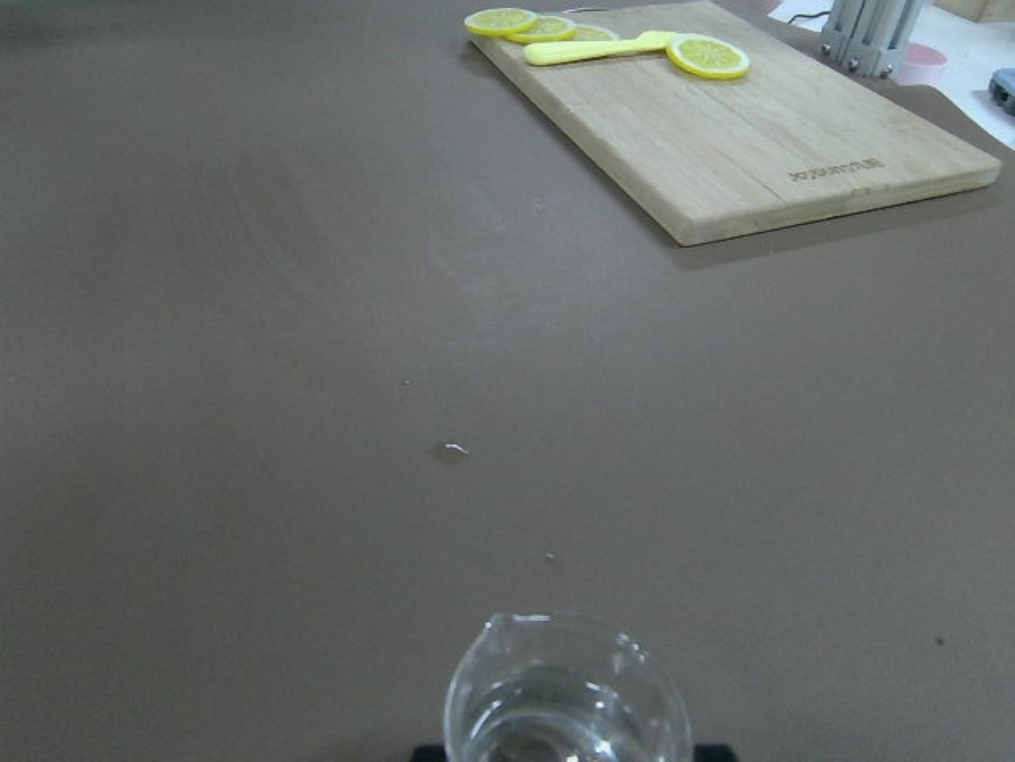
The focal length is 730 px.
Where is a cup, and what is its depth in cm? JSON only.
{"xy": [547, 686], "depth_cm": 21.0}
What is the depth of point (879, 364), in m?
0.335
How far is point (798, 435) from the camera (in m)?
0.297
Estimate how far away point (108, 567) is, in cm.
23.4
